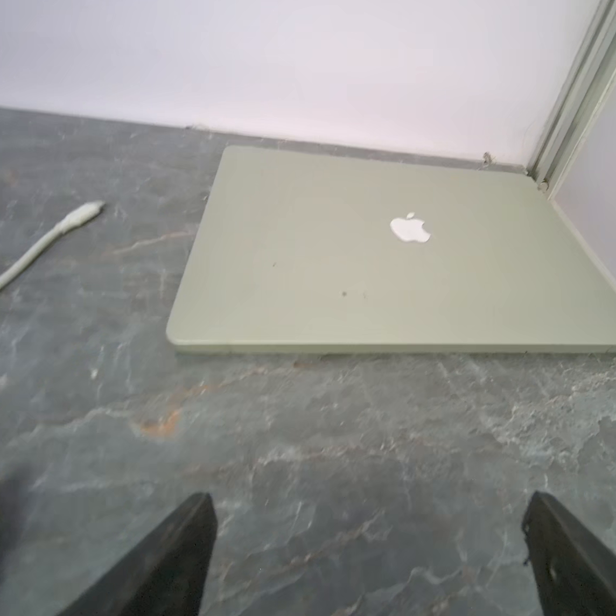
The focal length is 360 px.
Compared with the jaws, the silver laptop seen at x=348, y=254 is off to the left.
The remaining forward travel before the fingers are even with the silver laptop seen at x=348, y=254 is 18 centimetres.
